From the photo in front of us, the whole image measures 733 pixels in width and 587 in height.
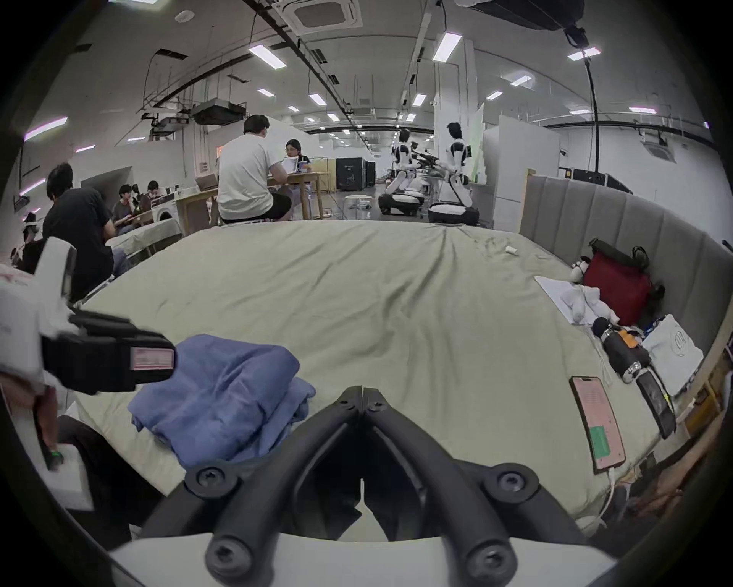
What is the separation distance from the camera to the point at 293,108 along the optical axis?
558.3 cm

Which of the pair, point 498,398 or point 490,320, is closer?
point 498,398

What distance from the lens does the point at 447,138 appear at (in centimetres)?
440.6

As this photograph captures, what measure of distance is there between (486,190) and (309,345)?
3.563m

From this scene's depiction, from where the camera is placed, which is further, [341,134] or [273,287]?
[341,134]

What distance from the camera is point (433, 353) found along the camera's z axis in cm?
30.1

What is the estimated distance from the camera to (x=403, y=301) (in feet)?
1.373

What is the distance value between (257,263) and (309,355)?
0.421 m

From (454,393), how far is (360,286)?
296mm

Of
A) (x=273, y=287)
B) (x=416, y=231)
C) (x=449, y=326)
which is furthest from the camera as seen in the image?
(x=416, y=231)

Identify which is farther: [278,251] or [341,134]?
[341,134]

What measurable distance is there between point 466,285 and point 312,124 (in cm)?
882.3

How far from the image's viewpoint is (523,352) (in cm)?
29.1

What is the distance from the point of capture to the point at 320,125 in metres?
6.358

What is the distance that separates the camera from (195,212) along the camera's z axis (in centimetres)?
207.9

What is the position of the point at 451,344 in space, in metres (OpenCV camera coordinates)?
(0.133, 0.079, 0.317)

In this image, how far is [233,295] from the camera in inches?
17.23

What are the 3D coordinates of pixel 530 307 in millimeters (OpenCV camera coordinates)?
(368, 30, 400)

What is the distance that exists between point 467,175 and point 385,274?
3.118 meters

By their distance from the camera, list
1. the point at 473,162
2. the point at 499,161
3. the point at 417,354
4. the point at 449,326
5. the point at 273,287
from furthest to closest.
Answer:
the point at 473,162 > the point at 499,161 > the point at 273,287 > the point at 449,326 > the point at 417,354

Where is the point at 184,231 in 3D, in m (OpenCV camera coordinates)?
(-2.164, -0.739, 1.922)

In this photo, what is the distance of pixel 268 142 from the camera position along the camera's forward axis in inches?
47.03

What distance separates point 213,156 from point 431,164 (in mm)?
7346
